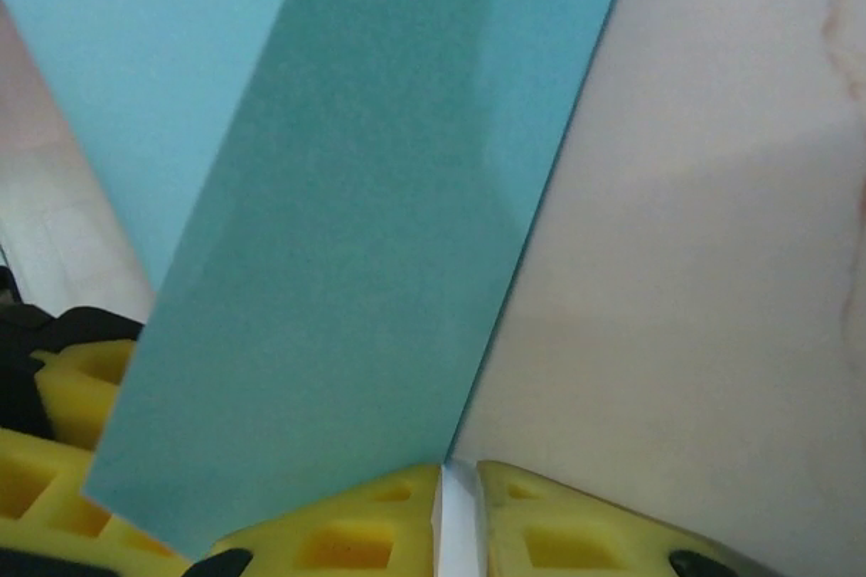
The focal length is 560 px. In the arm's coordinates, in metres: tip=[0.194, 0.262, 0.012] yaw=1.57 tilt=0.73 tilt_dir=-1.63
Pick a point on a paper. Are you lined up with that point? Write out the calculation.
Paper: at (357, 235)
Spot straight below the gripper: (469, 483)
Offset right in the image ~ 0.002 m
Offset up in the image ~ 0.050 m
Image right, in the arm's axes = (cos(yaw), sin(yaw)) = (cos(1.57), sin(1.57)) = (0.001, 1.000)
Image up, in the arm's axes = (-sin(yaw), cos(yaw)) = (-1.000, 0.001)
Move = offset right * image right + offset up * image up = 0.002 * (0.001, 1.000) + 0.050 * (-1.000, 0.001) = (-0.050, 0.002) m
Goal = tip + move = (0.194, 0.262) + (-0.050, 0.002) = (0.144, 0.264) m
Length of the move = sqrt((-0.050)**2 + 0.002**2) = 0.050 m
Lined up (within 0.02 m)? 0.050 >= 0.02, so no
